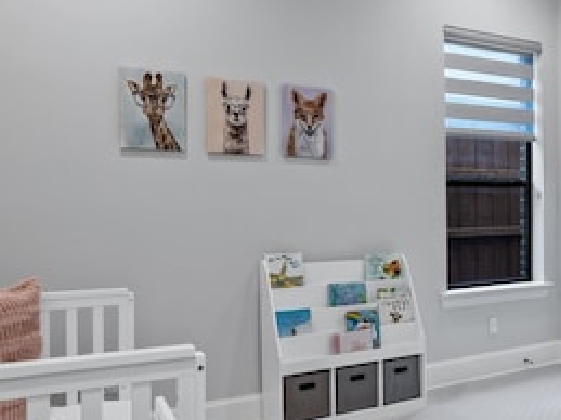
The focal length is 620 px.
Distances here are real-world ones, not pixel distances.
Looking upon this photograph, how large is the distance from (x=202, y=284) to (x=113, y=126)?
819 mm

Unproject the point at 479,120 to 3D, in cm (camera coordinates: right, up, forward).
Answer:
(127, 57, 376)

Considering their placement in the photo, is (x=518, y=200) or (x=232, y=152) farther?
(x=518, y=200)

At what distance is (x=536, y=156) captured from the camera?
3944 millimetres

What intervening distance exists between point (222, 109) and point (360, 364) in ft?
4.67

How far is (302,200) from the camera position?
3285mm

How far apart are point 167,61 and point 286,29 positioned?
630 mm

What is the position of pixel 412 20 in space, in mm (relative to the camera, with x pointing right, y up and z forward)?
(778, 1099, 3519)

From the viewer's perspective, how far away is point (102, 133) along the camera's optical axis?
2953 mm

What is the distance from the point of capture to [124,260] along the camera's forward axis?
9.81ft

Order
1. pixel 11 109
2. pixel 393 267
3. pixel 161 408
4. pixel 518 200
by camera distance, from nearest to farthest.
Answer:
pixel 161 408 → pixel 11 109 → pixel 393 267 → pixel 518 200

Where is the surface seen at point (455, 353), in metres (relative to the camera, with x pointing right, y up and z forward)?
(1.08, -0.88, 3.64)

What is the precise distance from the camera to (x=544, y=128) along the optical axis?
3.88 metres

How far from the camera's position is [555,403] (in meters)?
3.11

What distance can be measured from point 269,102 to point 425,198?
1066 millimetres

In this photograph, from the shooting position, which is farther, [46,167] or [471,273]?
[471,273]

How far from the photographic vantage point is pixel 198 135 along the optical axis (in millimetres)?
3087

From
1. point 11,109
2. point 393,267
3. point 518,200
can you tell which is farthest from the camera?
point 518,200

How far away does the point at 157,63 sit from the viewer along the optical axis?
3.02 metres

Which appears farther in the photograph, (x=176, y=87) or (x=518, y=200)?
(x=518, y=200)

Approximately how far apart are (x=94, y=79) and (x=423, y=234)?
6.16 feet

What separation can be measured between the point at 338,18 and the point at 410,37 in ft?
1.50

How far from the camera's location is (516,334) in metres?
3.80
